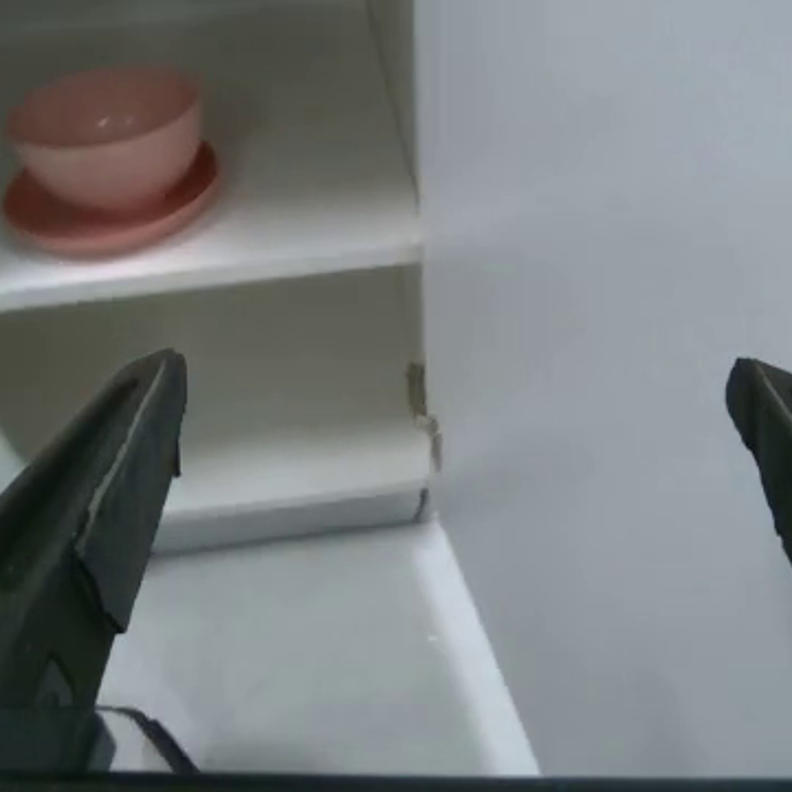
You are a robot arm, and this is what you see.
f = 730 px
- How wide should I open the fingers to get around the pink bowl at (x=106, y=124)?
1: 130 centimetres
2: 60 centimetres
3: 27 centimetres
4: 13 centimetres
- 4
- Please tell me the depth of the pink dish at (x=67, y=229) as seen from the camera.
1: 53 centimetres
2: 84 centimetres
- 1
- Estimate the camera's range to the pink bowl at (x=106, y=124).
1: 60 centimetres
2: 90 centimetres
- 1
